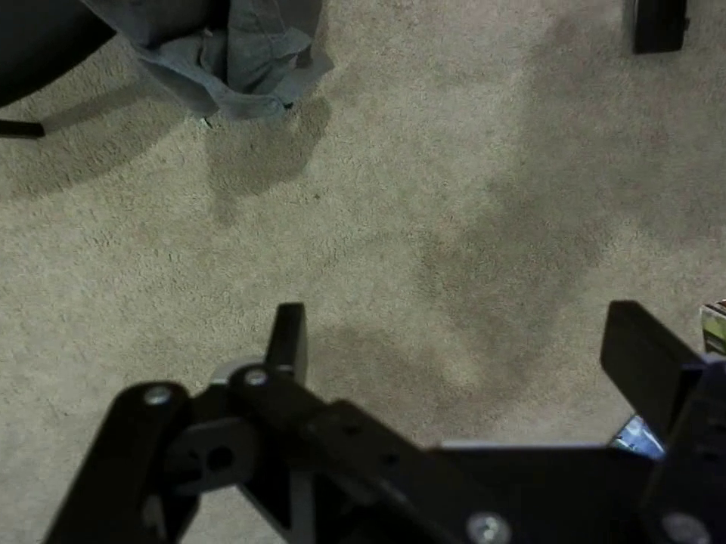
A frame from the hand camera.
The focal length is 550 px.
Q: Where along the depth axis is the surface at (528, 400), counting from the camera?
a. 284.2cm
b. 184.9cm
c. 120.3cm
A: c
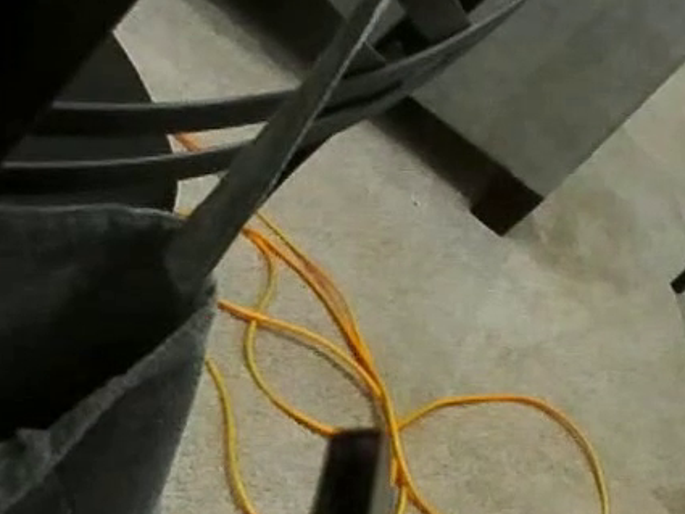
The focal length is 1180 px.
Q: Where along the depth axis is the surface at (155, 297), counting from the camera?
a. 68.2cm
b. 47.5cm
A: b
